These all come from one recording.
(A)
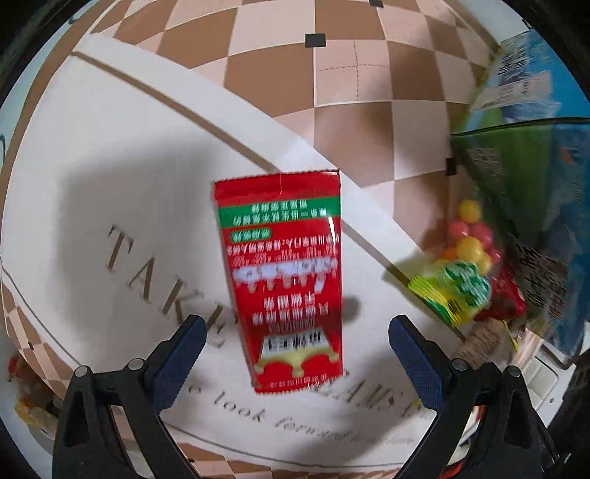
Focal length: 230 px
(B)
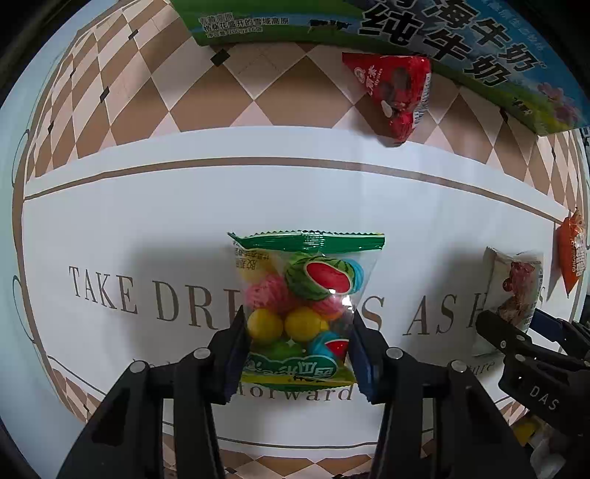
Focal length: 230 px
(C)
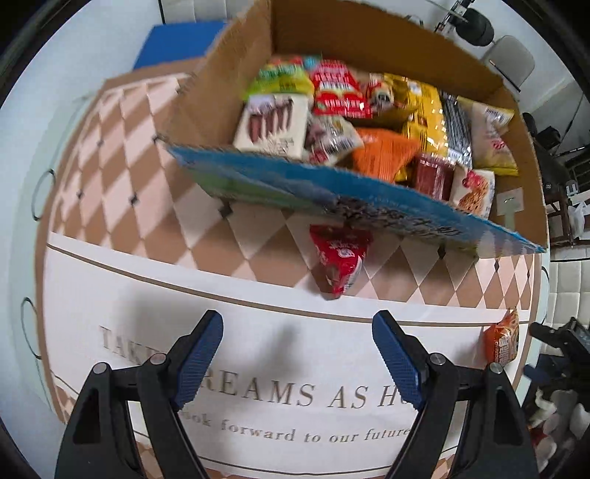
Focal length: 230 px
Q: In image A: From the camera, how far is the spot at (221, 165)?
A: approximately 0.094 metres
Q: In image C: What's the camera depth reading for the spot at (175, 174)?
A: approximately 0.211 metres
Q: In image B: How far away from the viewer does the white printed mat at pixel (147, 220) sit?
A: approximately 0.130 metres
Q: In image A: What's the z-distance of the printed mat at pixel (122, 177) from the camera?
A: approximately 0.086 metres
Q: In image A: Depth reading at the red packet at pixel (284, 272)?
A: approximately 0.106 metres
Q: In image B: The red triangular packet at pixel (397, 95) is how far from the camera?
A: approximately 0.098 metres
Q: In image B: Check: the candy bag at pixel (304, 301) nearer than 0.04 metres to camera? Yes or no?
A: no
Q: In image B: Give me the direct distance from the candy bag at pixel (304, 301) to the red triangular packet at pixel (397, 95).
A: approximately 0.122 metres
